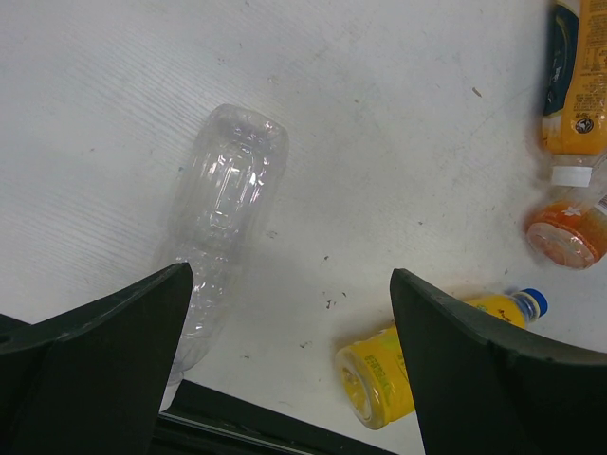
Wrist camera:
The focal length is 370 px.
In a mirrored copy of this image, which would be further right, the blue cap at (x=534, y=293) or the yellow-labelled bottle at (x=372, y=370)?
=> The yellow-labelled bottle
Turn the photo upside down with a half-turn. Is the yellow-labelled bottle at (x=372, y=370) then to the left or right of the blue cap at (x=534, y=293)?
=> Right
